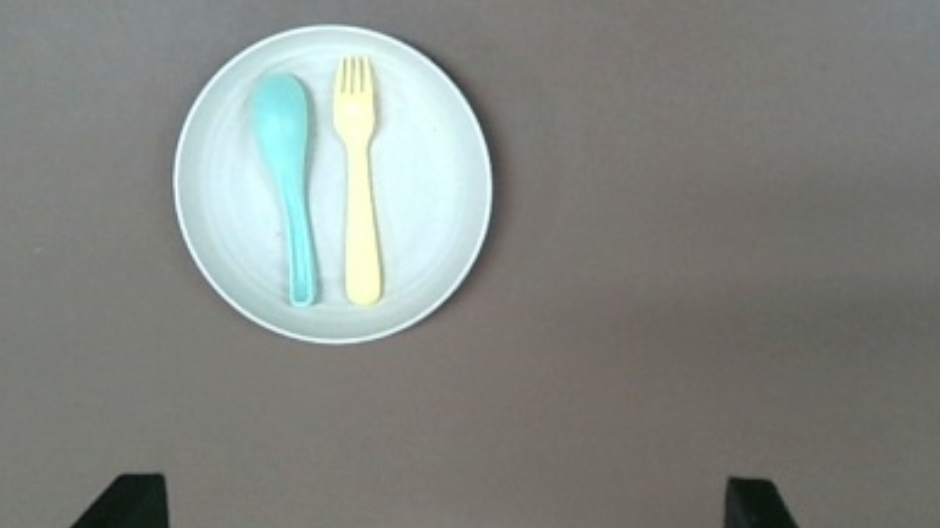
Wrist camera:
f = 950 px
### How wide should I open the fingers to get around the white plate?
~0.200 metres

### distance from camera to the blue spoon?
~0.585 metres

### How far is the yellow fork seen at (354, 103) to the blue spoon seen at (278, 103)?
~0.046 metres

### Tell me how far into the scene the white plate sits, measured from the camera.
~0.600 metres

